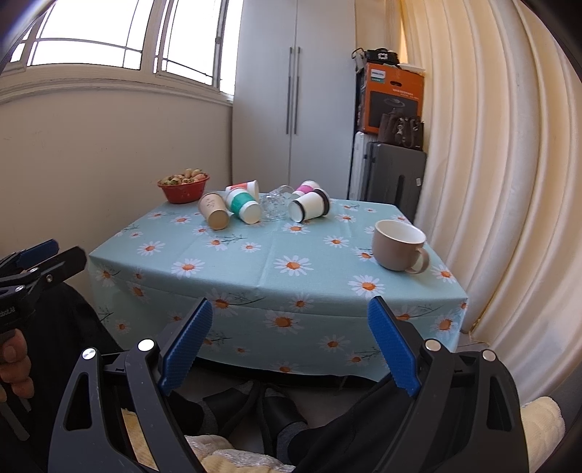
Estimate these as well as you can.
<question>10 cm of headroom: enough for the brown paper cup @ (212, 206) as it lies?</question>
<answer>yes</answer>
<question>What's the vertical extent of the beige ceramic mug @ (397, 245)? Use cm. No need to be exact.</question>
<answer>7 cm</answer>
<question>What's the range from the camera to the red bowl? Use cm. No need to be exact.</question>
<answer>66 cm</answer>
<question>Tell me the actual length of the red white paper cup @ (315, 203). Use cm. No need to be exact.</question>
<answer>11 cm</answer>
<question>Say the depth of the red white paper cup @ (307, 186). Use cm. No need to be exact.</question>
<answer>64 cm</answer>
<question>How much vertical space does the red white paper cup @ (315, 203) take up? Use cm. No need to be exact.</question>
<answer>7 cm</answer>
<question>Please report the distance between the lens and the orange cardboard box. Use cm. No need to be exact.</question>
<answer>118 cm</answer>
